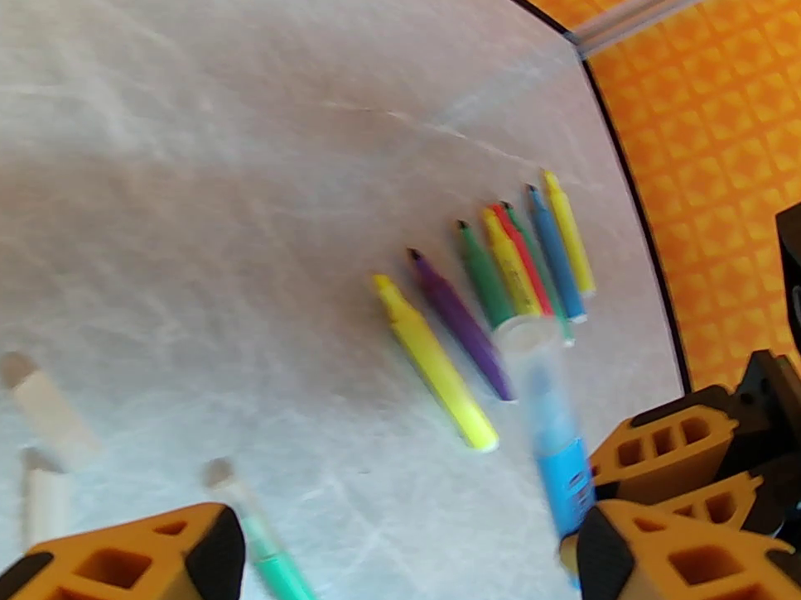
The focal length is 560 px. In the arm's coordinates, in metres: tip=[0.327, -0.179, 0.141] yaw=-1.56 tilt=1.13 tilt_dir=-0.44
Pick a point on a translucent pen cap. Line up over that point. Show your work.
Translucent pen cap: pixel (530, 344)
Where the gripper would land: (129, 492)
Error right in the picture ≈ 0.037 m
Error up in the picture ≈ 0.035 m
Picture right, in the arm's axes = (cos(yaw), sin(yaw)) = (cos(-1.56), sin(-1.56)) = (0.011, -1.000)
Picture up, in the arm's axes = (-sin(yaw), cos(yaw)) = (1.000, 0.011)
Move = error right * picture right + error up * picture up = 0.037 * (0.011, -1.000) + 0.035 * (1.000, 0.011) = (0.035, -0.037) m
New position = tip + move = (0.327, -0.179) + (0.035, -0.037) = (0.362, -0.216) m
Length of the move = sqrt(0.035^2 + (-0.037)^2) = 0.051 m
Lined up already (within 0.02 m)? 0.051 >= 0.02, so no
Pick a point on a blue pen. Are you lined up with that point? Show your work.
Blue pen: pixel (545, 223)
Where the gripper would land: (129, 492)
Error right in the picture ≈ 0.299 m
Error up in the picture ≈ 0.223 m
Picture right, in the arm's axes = (cos(yaw), sin(yaw)) = (cos(-1.56), sin(-1.56)) = (0.011, -1.000)
Picture up, in the arm's axes = (-sin(yaw), cos(yaw)) = (1.000, 0.011)
Move = error right * picture right + error up * picture up = 0.299 * (0.011, -1.000) + 0.223 * (1.000, 0.011) = (0.226, -0.297) m
New position = tip + move = (0.327, -0.179) + (0.226, -0.297) = (0.553, -0.476) m
Length of the move = sqrt(0.226^2 + (-0.297)^2) = 0.373 m
Lined up (within 0.02 m)? 0.373 >= 0.02, so no
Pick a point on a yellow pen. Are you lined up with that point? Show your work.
Yellow pen: pixel (409, 324)
Where the gripper would land: (129, 492)
Error right in the picture ≈ 0.136 m
Error up in the picture ≈ 0.099 m
Picture right, in the arm's axes = (cos(yaw), sin(yaw)) = (cos(-1.56), sin(-1.56)) = (0.011, -1.000)
Picture up, in the arm's axes = (-sin(yaw), cos(yaw)) = (1.000, 0.011)
Move = error right * picture right + error up * picture up = 0.136 * (0.011, -1.000) + 0.099 * (1.000, 0.011) = (0.100, -0.135) m
New position = tip + move = (0.327, -0.179) + (0.100, -0.135) = (0.427, -0.314) m
Length of the move = sqrt(0.100^2 + (-0.135)^2) = 0.168 m
Lined up (within 0.02 m)? 0.168 >= 0.02, so no
